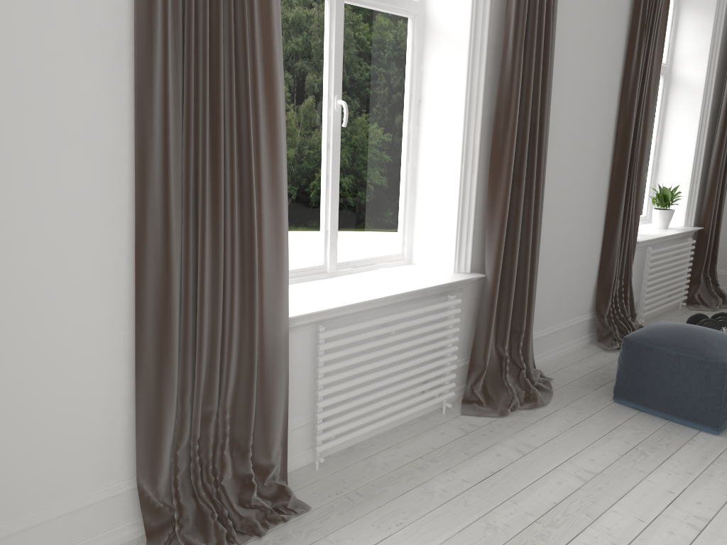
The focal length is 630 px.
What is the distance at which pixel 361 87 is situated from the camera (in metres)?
2.94

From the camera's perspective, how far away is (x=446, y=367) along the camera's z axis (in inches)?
119

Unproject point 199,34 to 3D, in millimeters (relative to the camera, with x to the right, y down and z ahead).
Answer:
(-483, -700, 1851)

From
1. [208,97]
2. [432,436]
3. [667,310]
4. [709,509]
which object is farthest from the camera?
[667,310]

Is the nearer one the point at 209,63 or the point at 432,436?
the point at 209,63

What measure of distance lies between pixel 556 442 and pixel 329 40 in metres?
2.07

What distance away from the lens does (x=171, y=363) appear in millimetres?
1973

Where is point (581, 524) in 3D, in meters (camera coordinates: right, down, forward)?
(0.78, 0.91, 2.26)

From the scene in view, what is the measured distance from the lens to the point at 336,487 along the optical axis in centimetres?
244

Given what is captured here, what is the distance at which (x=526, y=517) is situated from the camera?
2294 mm

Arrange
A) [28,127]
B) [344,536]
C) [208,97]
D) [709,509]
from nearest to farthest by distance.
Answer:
[28,127]
[208,97]
[344,536]
[709,509]

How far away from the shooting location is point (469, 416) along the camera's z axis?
3.11 meters

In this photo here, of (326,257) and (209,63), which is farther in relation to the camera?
(326,257)

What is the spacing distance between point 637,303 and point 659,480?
97.4 inches

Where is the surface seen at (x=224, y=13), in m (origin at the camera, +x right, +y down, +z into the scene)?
(-0.42, -0.78, 1.90)

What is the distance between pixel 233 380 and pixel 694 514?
1777 millimetres

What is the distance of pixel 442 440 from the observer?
2857 mm

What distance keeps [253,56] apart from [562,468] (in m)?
2.03

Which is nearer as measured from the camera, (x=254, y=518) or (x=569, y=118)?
(x=254, y=518)

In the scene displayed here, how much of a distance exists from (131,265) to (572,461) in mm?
1974

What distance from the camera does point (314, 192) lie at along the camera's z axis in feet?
9.39

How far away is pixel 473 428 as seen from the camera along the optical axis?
299 centimetres

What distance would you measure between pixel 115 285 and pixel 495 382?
2.03 metres
